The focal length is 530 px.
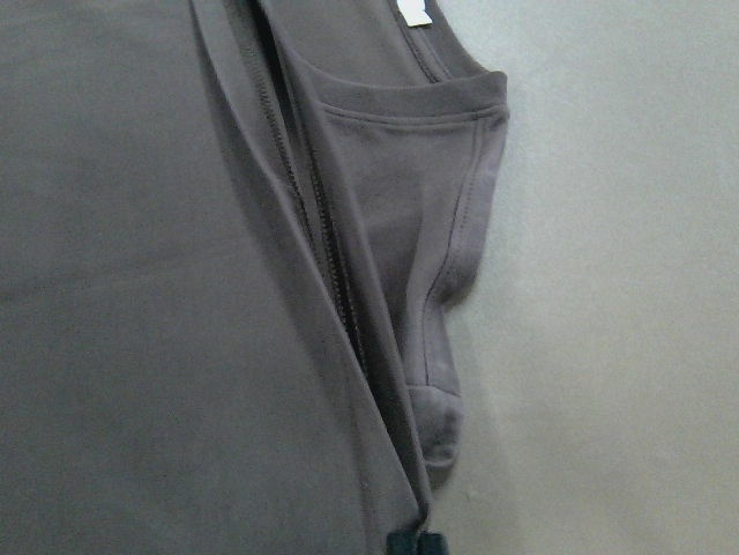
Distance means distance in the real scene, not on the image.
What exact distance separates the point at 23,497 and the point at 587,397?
195 millimetres

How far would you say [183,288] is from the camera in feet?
0.68

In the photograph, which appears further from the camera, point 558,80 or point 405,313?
point 558,80

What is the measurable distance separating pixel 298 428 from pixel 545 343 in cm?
9.4

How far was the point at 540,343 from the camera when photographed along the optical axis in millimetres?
196

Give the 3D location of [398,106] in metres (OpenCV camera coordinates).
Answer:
(0.013, -0.076, 0.242)

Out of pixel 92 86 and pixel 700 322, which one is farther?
pixel 92 86

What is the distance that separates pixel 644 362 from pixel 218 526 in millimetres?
157

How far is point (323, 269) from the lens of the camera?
0.670ft

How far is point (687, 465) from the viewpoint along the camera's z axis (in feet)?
0.58

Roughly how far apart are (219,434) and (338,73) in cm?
16.8

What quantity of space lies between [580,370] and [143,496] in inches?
6.16

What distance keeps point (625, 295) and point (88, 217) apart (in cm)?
21.7

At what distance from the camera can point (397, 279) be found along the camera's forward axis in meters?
0.21

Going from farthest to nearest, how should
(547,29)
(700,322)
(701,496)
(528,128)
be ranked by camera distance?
(547,29), (528,128), (700,322), (701,496)

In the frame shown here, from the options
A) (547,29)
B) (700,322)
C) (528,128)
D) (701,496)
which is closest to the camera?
(701,496)

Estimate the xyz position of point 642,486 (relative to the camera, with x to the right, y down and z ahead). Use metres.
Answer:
(0.089, 0.069, 0.175)

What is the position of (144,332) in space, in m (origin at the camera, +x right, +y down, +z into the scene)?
(-0.085, 0.021, 0.201)

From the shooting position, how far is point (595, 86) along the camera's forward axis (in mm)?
246

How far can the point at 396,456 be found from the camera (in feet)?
0.57

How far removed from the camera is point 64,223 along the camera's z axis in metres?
0.22

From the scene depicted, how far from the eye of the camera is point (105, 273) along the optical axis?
211mm

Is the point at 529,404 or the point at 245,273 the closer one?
the point at 529,404
